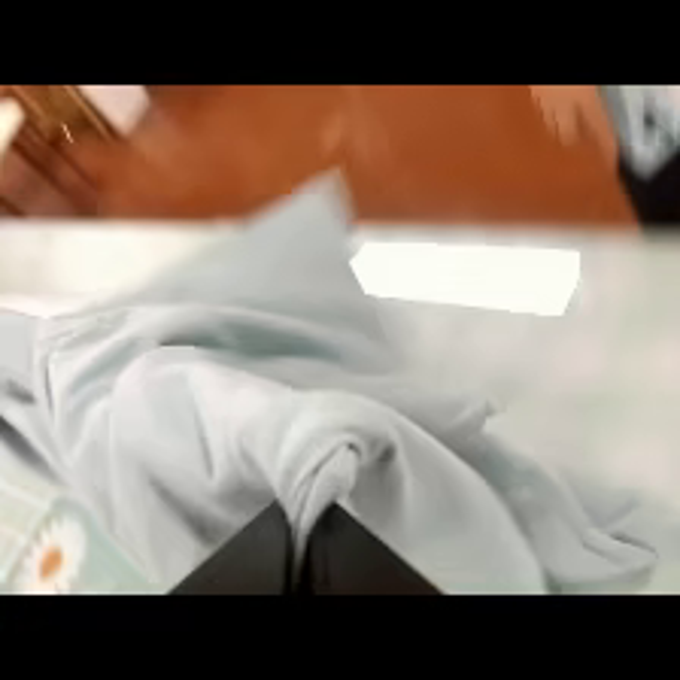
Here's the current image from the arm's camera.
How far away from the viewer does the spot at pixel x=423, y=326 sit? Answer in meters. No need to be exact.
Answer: roughly 0.68 meters
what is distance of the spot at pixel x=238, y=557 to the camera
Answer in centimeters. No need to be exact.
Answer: roughly 15 centimeters
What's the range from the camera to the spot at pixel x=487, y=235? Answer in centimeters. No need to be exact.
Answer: roughly 70 centimeters
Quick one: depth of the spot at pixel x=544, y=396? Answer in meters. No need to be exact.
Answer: roughly 0.58 meters
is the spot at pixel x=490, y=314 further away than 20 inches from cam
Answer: yes
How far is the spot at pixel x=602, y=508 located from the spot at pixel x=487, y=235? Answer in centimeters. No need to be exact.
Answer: roughly 31 centimeters
